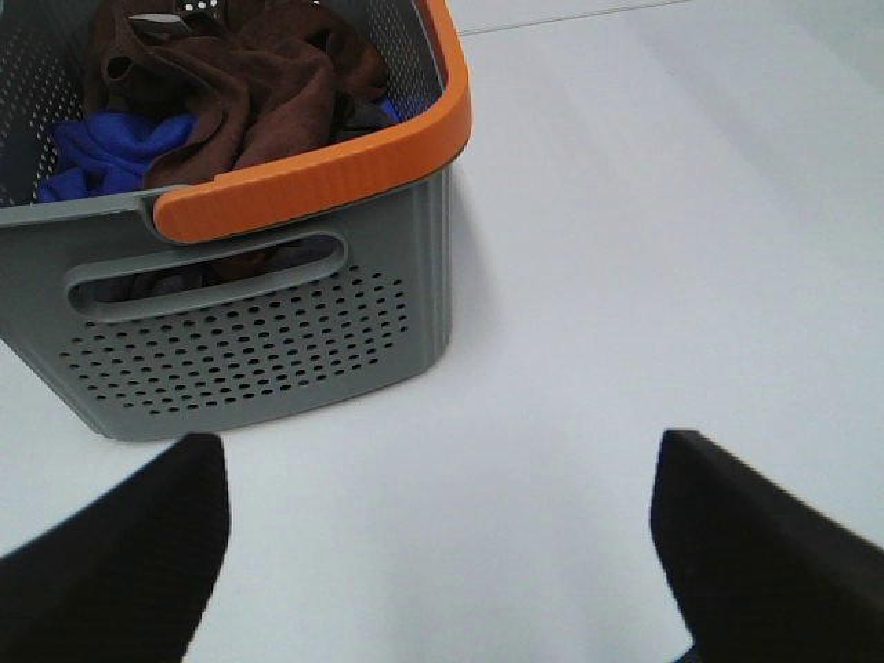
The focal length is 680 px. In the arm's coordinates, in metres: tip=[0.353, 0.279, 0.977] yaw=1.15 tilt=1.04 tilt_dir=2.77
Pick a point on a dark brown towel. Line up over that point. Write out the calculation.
Dark brown towel: pixel (242, 76)
Spot straight below the gripper: below the picture
Gap right in the picture ≈ -0.142 m
Gap up in the picture ≈ 0.362 m
Picture right, in the arm's axes = (cos(yaw), sin(yaw)) = (cos(1.15), sin(1.15)) = (0.408, 0.913)
Picture up, in the arm's axes = (-sin(yaw), cos(yaw)) = (-0.913, 0.408)
Move = gap right * picture right + gap up * picture up = -0.142 * (0.408, 0.913) + 0.362 * (-0.913, 0.408) = (-0.388, 0.018) m
Goal = tip + move = (0.353, 0.279) + (-0.388, 0.018) = (-0.035, 0.297) m
Length of the move = sqrt((-0.388)^2 + 0.018^2) = 0.388 m
Lined up before moving (within 0.02 m)? 0.388 >= 0.02, so no
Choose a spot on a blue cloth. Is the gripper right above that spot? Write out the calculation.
Blue cloth: pixel (118, 145)
Spot straight below the gripper: below the picture
Gap right in the picture ≈ -0.219 m
Gap up in the picture ≈ 0.310 m
Picture right, in the arm's axes = (cos(yaw), sin(yaw)) = (cos(1.15), sin(1.15)) = (0.408, 0.913)
Picture up, in the arm's axes = (-sin(yaw), cos(yaw)) = (-0.913, 0.408)
Move = gap right * picture right + gap up * picture up = -0.219 * (0.408, 0.913) + 0.310 * (-0.913, 0.408) = (-0.372, -0.073) m
Goal = tip + move = (0.353, 0.279) + (-0.372, -0.073) = (-0.019, 0.206) m
Length of the move = sqrt((-0.372)^2 + (-0.073)^2) = 0.379 m
Lined up (within 0.02 m)? 0.379 >= 0.02, so no
